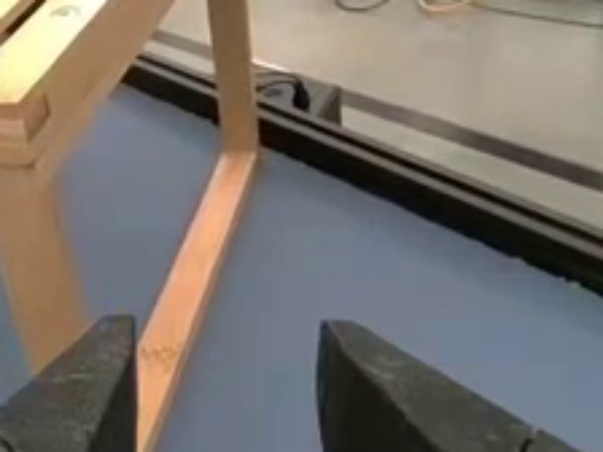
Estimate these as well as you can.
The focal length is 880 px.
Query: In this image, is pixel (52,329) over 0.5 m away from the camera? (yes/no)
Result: No.
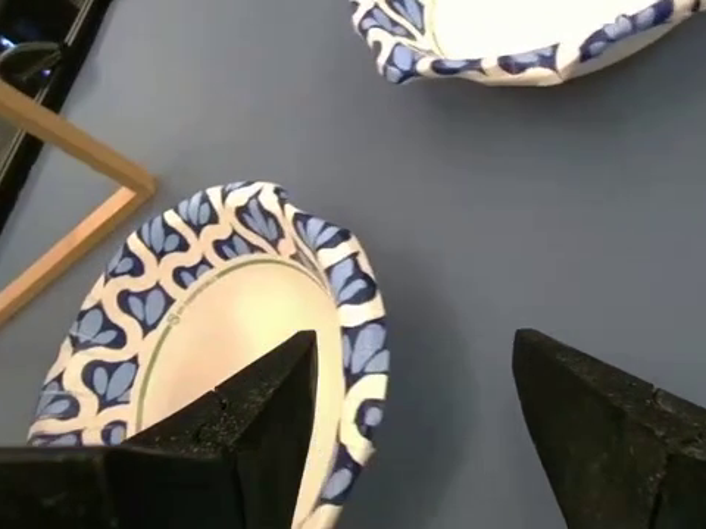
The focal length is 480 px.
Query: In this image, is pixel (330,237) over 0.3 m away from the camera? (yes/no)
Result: No.
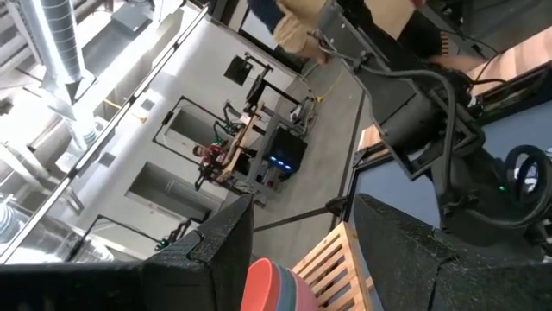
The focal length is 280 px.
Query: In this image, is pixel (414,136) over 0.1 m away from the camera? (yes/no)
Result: Yes.
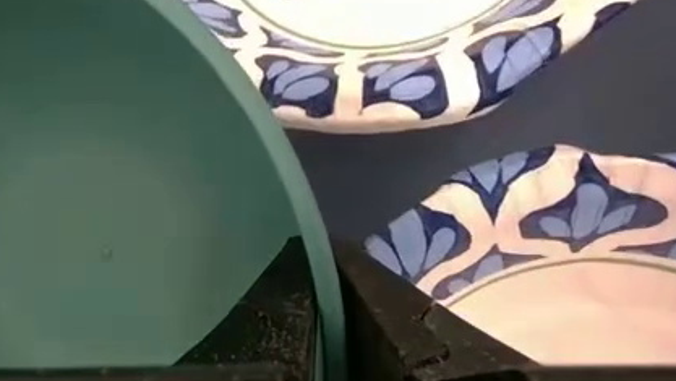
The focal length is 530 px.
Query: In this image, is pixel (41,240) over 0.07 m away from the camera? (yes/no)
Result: Yes.
